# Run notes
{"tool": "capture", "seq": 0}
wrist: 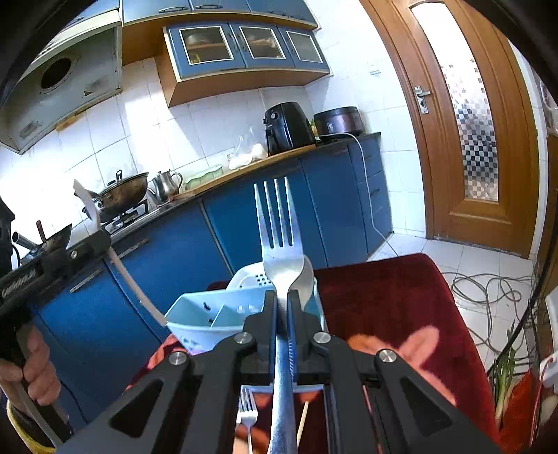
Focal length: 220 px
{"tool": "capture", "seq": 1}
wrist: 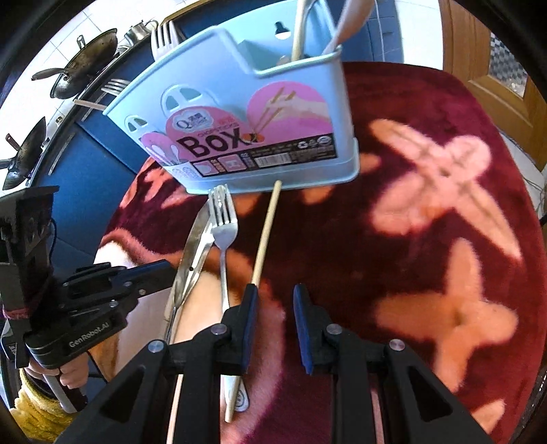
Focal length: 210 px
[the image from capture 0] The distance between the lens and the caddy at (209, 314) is 0.280 meters.
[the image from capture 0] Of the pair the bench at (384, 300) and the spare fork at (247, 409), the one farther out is the bench.
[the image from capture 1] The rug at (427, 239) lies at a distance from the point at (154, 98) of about 0.206 meters.
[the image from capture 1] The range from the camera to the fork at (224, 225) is 0.173 meters.
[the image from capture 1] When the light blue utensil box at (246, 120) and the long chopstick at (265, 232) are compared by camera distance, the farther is the long chopstick.
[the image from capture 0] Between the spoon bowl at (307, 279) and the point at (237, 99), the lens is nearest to the spoon bowl at (307, 279).
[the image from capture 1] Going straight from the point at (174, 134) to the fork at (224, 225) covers 0.086 meters.
